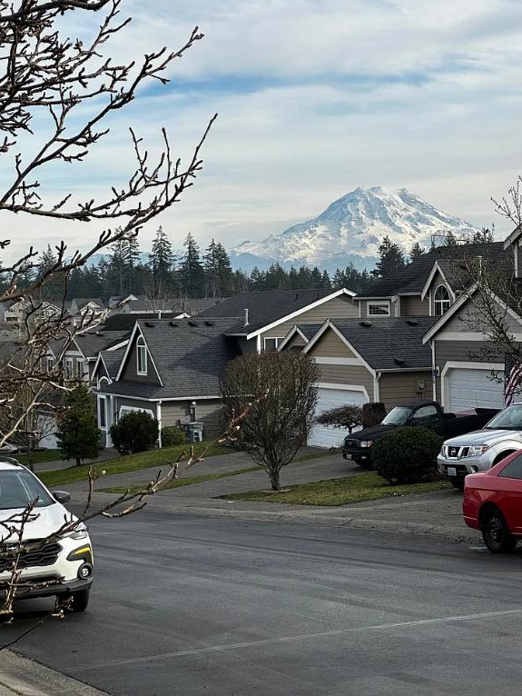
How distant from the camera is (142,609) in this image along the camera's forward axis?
37.7 ft

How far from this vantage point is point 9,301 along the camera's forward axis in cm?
484

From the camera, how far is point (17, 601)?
12.3 metres

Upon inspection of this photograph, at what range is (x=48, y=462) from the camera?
156 ft

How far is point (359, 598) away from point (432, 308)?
1362 inches

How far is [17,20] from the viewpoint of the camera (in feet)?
14.0

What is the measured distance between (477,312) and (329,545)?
13.9m

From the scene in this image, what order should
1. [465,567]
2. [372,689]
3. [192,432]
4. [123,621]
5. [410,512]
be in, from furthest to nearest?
[192,432]
[410,512]
[465,567]
[123,621]
[372,689]

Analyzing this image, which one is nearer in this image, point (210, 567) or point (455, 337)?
point (210, 567)

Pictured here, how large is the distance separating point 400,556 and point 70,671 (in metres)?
6.93

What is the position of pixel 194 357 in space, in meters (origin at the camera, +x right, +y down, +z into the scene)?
(-3.18, 0.46, 47.64)

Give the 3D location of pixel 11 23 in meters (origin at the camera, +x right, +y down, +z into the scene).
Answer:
(-1.10, -1.43, 4.37)

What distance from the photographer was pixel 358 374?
114 ft

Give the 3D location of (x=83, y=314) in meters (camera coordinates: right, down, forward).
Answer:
(-0.93, -0.17, 5.19)

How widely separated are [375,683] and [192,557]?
794 cm

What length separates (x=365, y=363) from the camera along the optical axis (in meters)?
34.0

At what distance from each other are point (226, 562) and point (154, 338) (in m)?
33.4

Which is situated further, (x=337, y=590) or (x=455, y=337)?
(x=455, y=337)

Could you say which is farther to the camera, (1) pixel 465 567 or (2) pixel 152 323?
(2) pixel 152 323

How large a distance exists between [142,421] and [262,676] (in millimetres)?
34516

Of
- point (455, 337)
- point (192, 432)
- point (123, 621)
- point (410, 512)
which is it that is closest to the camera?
point (123, 621)

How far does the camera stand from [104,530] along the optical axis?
21.0 m

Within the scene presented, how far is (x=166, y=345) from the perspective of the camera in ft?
156
